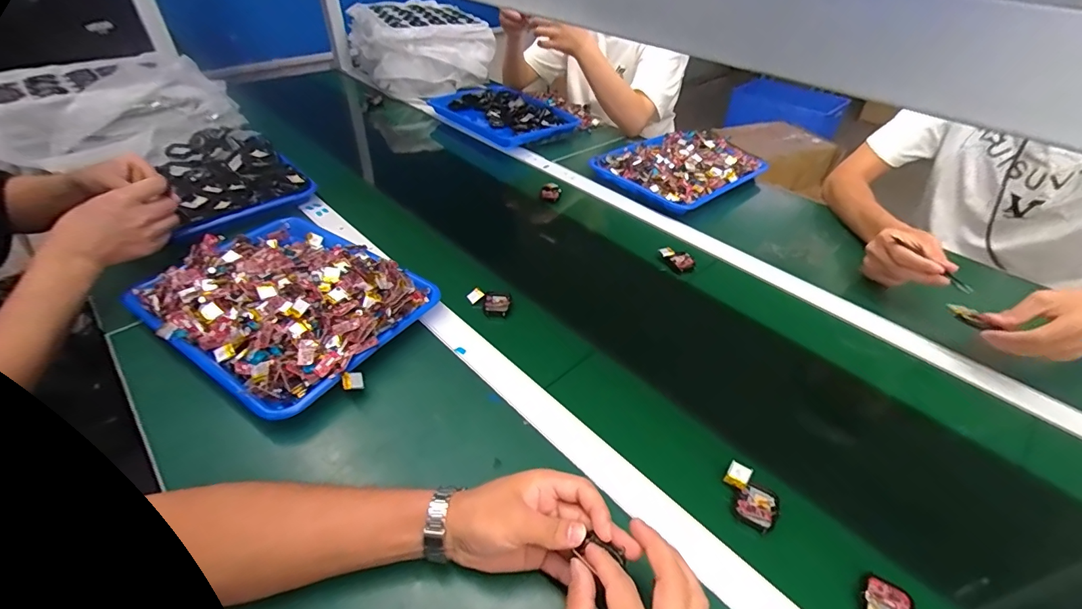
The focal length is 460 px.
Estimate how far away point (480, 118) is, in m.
1.098
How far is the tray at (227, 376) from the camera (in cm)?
59.0
